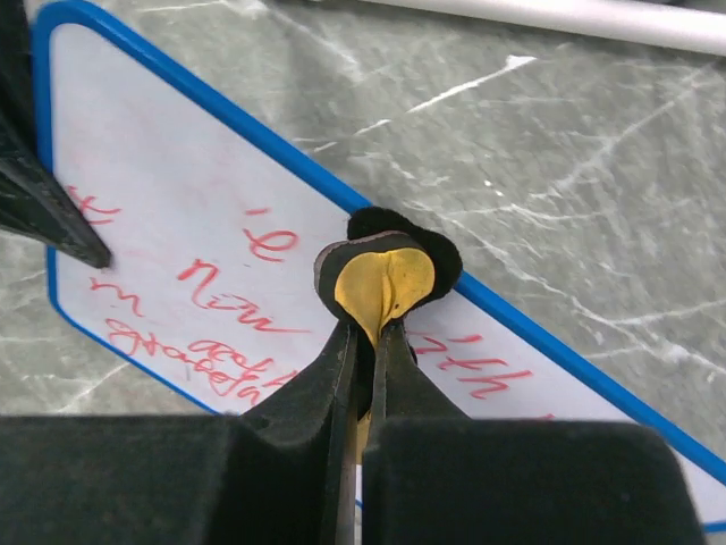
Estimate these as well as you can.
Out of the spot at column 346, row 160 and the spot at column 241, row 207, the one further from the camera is the spot at column 346, row 160.
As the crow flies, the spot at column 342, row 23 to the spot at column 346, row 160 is 10 cm.
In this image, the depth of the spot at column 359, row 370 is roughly 10 cm.
